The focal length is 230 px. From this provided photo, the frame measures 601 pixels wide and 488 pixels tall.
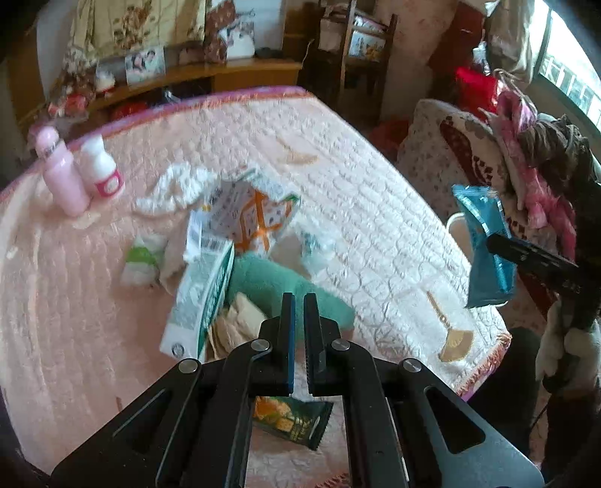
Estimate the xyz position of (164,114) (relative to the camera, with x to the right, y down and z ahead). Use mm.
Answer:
(-352, -350, 470)

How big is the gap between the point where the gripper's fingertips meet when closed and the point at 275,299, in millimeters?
65

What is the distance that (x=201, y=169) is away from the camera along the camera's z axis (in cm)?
32.0

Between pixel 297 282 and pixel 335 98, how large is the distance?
1376mm

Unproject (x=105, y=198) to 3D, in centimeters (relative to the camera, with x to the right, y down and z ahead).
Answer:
(-31.7, -7.8, 28.1)

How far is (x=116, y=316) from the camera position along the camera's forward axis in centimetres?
19.5

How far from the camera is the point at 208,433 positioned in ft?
0.129

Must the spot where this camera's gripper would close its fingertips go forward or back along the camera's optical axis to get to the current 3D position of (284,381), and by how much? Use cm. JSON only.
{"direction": "back", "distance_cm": 6.6}

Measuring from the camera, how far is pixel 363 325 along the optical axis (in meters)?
0.229

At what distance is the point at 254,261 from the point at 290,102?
520 mm

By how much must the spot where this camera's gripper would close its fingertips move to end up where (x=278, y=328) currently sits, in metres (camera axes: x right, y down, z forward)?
(-0.007, 0.000, -0.039)

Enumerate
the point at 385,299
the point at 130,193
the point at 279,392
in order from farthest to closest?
the point at 130,193, the point at 385,299, the point at 279,392

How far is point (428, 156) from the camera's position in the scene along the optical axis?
81.9cm

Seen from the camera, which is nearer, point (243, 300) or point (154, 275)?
point (243, 300)

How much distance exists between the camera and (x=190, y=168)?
31.4cm

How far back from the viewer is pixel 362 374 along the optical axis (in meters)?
0.062

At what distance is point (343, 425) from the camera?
6.53 inches

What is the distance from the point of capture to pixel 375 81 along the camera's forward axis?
3.912 ft

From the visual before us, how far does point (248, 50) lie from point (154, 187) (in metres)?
1.433

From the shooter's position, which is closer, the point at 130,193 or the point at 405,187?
the point at 130,193

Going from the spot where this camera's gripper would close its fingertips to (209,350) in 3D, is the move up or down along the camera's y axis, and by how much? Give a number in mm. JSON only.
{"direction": "down", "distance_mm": 51}

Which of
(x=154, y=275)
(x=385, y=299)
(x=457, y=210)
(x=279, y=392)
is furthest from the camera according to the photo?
(x=457, y=210)

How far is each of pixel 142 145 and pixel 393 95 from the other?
5.080 ft

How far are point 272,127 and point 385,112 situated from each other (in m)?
1.298

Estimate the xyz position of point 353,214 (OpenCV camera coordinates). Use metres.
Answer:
(0.081, -0.043, 0.319)

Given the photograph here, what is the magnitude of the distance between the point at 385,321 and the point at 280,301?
0.408ft

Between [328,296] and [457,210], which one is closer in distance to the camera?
[328,296]
